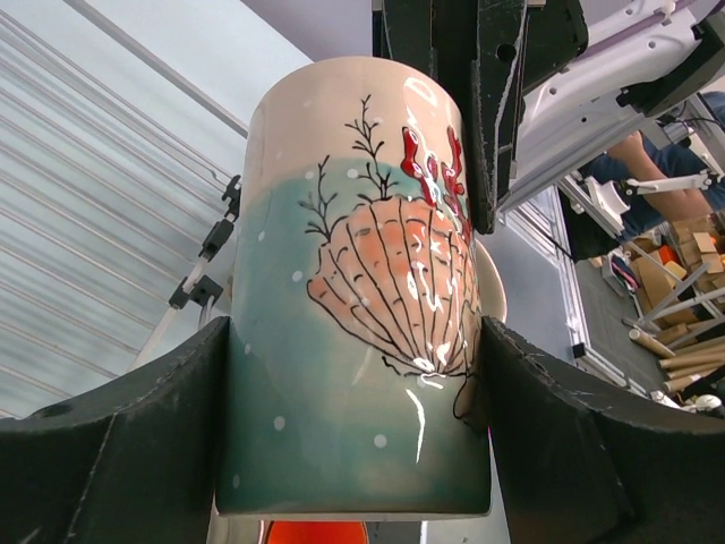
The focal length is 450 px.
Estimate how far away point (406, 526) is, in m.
0.45
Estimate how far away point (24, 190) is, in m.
0.36
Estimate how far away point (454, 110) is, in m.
0.15
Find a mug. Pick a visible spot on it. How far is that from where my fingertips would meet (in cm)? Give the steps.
Where the fingertips would meet: at (361, 322), depth ≈ 14.9 cm
Mug: at (356, 418), depth ≈ 10.1 cm
Forward = object depth - fingertip depth = 10.1 - 14.9 = -4.8 cm
Right of the fingertips ≈ -0.1 cm
Down from the fingertips ≈ 1.7 cm
Straight-line distance = √(forward² + right² + down²) = √((-4.8)² + (-0.1)² + 1.7²) = 5.1 cm
